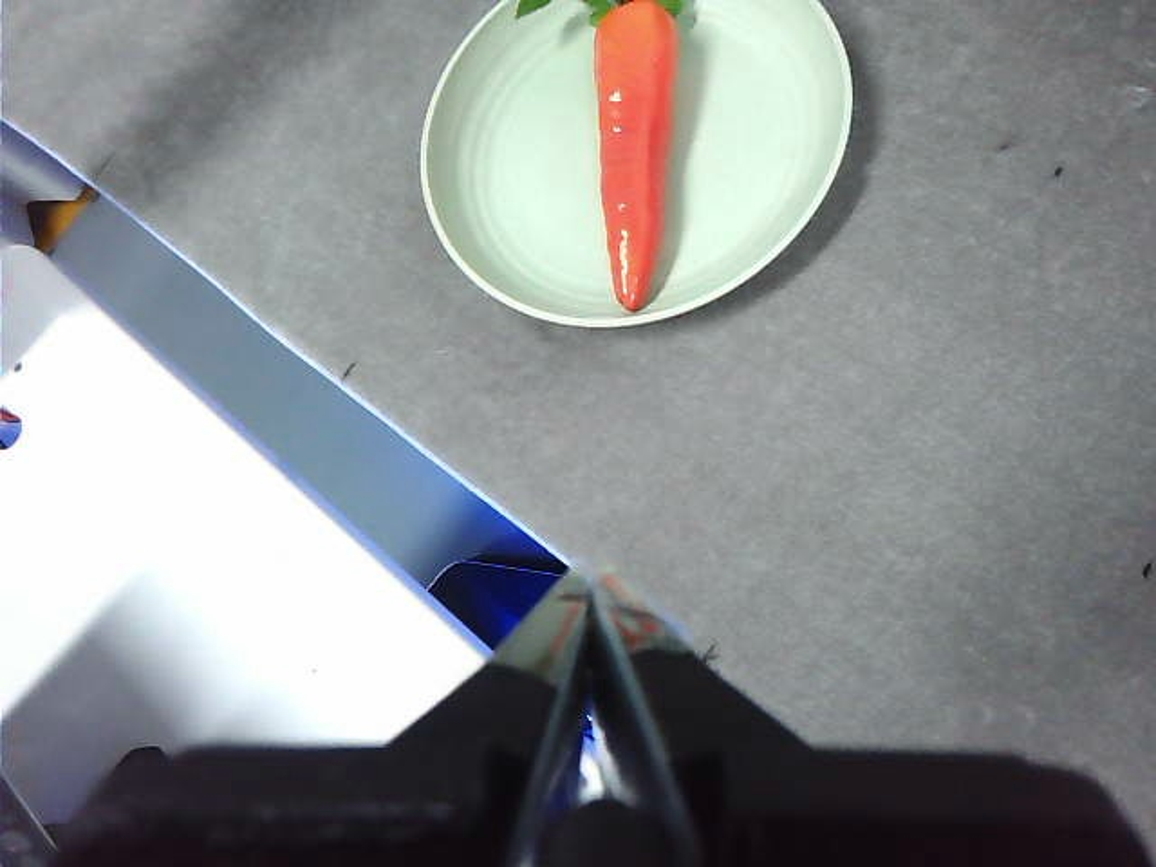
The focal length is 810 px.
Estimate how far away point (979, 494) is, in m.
0.32
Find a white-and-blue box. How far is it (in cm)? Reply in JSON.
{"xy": [217, 560], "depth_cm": 38.8}
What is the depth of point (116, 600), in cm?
39.2
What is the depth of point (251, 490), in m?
0.39
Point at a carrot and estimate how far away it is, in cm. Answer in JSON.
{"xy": [634, 145], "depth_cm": 36.1}
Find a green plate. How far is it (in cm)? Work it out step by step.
Position in the image: (759, 199)
Edges: (421, 163), (839, 163)
Span in pixels = 839 - 421 = 418 px
Actual span ≈ 19.2 cm
Distance = focal length × actual span / span in pixels = 810 × 19.2 / 418 = 37.2 cm
